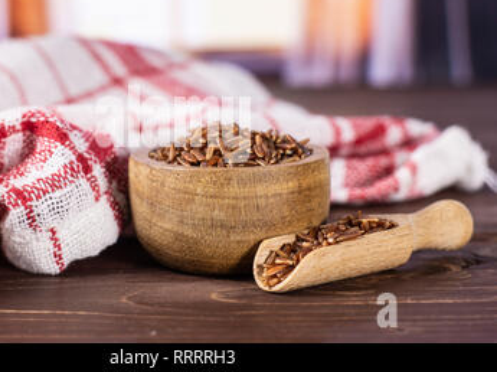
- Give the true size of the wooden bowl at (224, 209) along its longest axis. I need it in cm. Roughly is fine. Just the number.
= 8
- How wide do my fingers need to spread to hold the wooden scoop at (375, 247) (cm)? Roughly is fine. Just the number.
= 2
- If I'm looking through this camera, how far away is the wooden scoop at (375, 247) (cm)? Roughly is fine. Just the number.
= 43
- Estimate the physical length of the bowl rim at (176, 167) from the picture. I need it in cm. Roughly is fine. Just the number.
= 8
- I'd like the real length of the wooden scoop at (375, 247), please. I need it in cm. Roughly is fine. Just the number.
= 9
